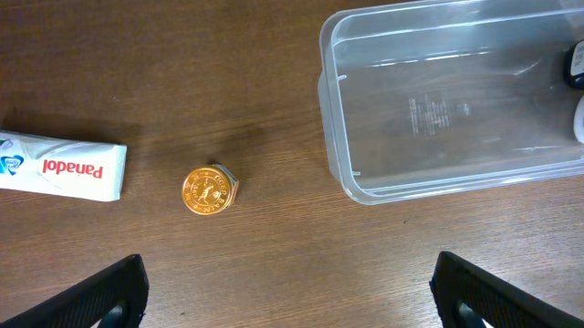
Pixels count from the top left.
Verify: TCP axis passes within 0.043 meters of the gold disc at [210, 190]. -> No.
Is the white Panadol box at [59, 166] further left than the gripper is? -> Yes.
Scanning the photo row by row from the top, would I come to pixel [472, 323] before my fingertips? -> No.
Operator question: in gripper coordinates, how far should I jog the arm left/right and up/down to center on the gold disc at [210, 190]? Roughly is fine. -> Left: 0.07 meters and down: 0.05 meters.
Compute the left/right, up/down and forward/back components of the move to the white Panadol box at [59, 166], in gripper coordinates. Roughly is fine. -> Left: 0.20 meters, down: 0.04 meters and forward: 0.15 meters.
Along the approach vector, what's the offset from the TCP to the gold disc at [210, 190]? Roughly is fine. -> 0.13 meters.
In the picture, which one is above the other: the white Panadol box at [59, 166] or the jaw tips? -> The white Panadol box at [59, 166].
